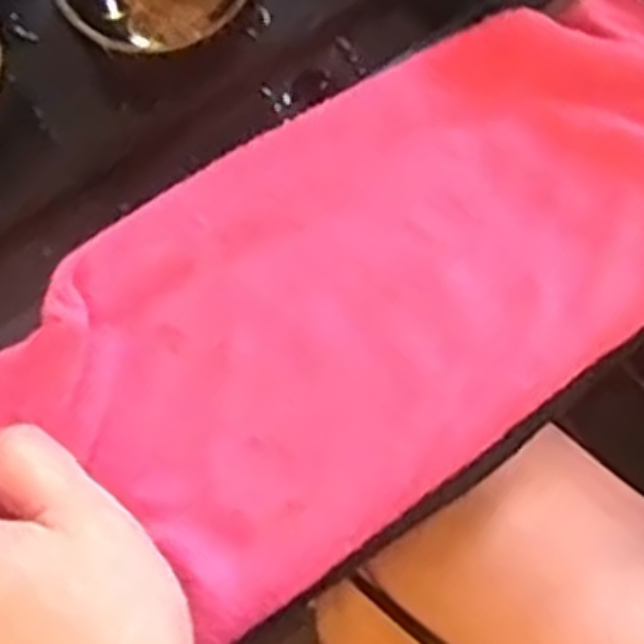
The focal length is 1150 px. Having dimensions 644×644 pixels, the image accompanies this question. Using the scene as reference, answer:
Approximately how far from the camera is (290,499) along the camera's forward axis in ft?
1.256

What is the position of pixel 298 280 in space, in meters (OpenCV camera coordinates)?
(-0.008, -0.015, 0.396)

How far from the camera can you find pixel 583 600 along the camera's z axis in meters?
0.435

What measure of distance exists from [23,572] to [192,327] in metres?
0.096

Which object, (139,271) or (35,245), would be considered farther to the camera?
(35,245)

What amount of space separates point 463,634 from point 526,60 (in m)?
0.216

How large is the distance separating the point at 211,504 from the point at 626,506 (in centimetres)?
18.6

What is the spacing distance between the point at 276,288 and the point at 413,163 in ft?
0.216

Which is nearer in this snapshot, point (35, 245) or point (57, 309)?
point (57, 309)

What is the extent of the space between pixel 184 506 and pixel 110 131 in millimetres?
154

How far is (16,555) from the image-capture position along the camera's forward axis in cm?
33.7

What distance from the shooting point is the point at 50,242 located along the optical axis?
43.3 cm

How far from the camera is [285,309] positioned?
39.5 centimetres

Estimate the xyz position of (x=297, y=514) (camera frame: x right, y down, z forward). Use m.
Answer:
(-0.008, 0.061, 0.382)

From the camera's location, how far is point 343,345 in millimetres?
392

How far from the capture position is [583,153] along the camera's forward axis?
0.406 meters

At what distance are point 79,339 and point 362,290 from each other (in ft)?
0.311

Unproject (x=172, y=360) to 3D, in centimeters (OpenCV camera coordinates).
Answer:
(-5.0, 1.2, 39.0)

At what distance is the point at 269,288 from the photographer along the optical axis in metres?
0.396

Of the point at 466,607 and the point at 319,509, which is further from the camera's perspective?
the point at 466,607

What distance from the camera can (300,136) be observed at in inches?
15.83
